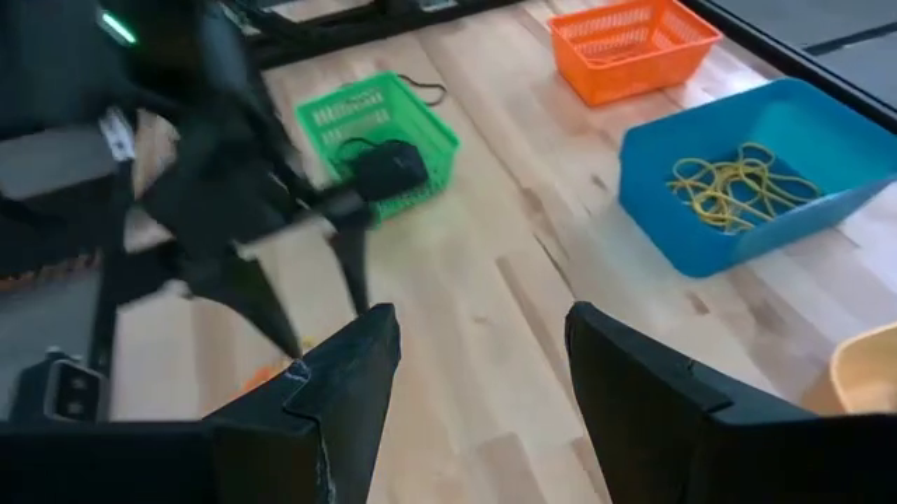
1. Tell me how much farther the gripper must advance to line up with the blue basket near 833,147. (Unit: cm) Round it.
30
2. how far ahead of the gripper tips is the green basket near 374,111 along its axis
(Unit: cm) Round it.
42
3. Checking alignment with the blue basket near 833,147: does the arm go left or right?
right
4. teleop check: sideways distance from claw to the green basket near 374,111, in cm? Round it.
9 to the left
